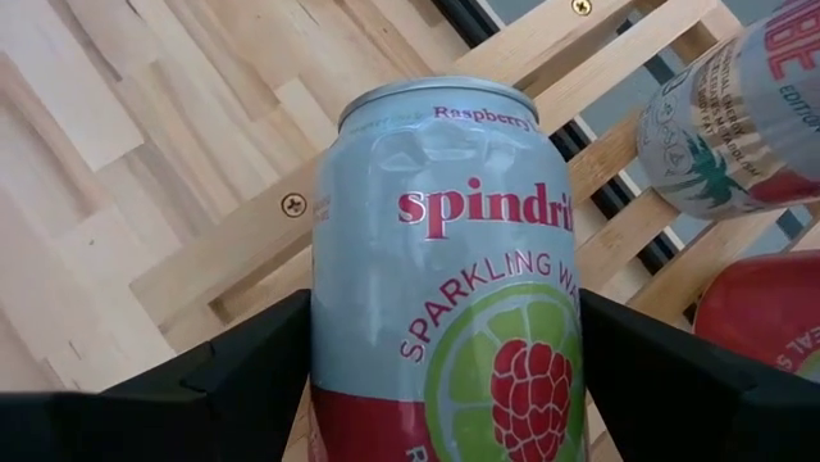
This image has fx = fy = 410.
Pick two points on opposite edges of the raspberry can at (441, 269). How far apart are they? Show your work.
Real span ≈ 5.7 cm
Edge pixels: (313, 269), (575, 269)
Span in pixels = 575 - 313 = 262 px
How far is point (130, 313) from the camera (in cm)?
27.5
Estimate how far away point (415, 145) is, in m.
0.082
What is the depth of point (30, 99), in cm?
28.7
